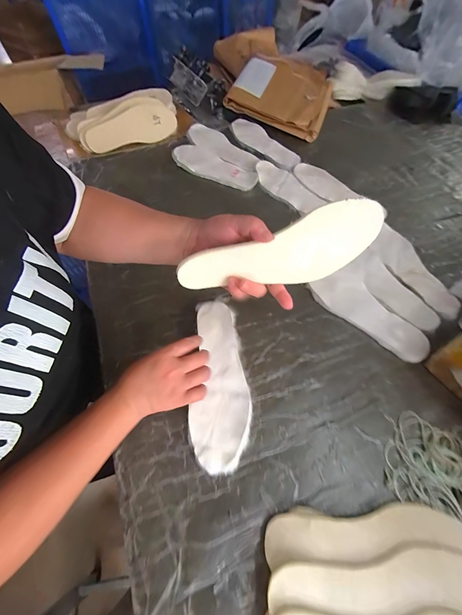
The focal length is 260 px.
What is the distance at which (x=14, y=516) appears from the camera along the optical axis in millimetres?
245

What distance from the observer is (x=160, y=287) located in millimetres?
512

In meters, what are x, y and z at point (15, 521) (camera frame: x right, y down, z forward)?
(-0.205, 0.204, 0.243)

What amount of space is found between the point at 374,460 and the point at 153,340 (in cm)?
39.7

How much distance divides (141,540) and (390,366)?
450mm

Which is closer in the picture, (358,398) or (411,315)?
(358,398)

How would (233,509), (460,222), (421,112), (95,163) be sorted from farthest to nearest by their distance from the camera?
(421,112) → (95,163) → (460,222) → (233,509)

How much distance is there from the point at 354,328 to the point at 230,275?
0.290m

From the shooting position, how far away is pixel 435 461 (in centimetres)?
36.4

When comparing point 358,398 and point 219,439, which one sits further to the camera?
point 358,398

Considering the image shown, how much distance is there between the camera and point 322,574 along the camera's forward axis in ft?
0.955

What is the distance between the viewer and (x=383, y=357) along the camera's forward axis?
45.1 cm

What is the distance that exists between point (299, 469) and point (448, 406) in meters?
0.267

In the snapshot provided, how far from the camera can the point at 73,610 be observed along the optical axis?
0.736m

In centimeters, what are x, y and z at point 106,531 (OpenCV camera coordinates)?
(-44.1, 79.8, 90.8)

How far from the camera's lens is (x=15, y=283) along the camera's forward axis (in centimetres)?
22.0

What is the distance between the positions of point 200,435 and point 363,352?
12.30 inches

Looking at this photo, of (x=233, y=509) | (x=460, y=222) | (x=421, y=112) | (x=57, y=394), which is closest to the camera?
(x=57, y=394)

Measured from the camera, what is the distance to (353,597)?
0.922 feet

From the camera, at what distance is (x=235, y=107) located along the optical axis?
0.759m

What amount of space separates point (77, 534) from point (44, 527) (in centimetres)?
93.0

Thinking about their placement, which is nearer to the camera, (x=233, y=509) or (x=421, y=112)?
(x=233, y=509)

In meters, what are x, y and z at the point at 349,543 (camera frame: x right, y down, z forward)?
(0.142, 0.284, 0.307)
